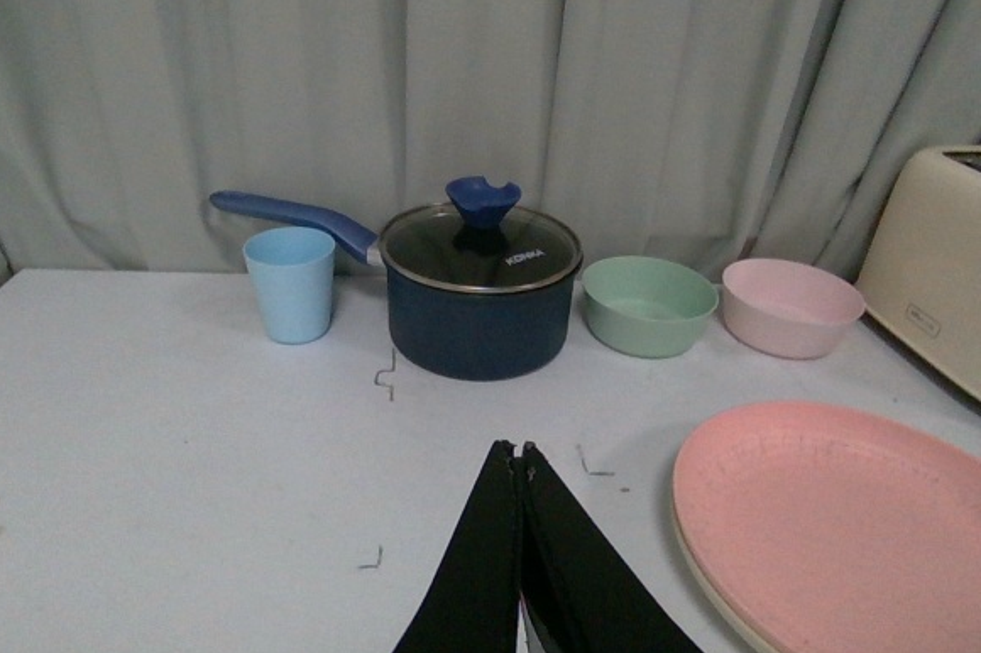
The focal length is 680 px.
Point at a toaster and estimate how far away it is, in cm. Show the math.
Location: (919, 281)
Opposite edges: (918, 153), (918, 354)
Span in the image = 354 - 153 = 201 px
Actual span ≈ 17.6 cm
Depth = focal length · actual span / span in the image = 680 · 17.6 / 201 = 59.5 cm
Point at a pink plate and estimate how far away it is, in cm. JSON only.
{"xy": [829, 521], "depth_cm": 41.8}
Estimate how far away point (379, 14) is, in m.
0.537
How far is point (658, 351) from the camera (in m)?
0.581
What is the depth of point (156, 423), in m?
0.505
